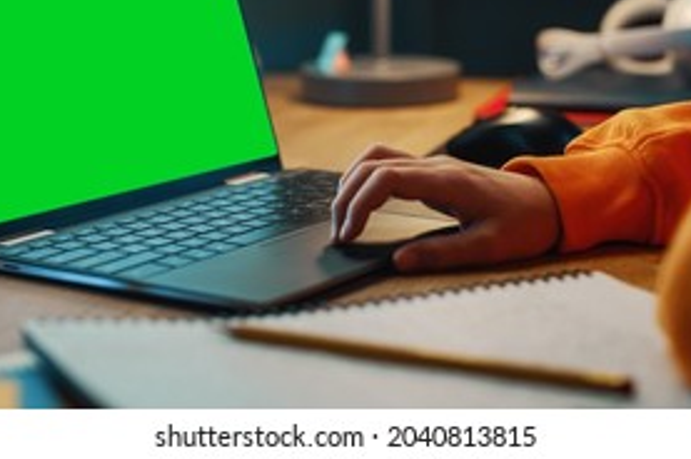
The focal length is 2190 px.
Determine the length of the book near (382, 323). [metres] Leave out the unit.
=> 0.29
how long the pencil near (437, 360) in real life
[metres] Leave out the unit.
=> 0.19
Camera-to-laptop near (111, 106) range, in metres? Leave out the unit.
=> 1.35
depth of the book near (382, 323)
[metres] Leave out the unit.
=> 1.07
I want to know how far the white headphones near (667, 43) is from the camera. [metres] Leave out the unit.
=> 1.85
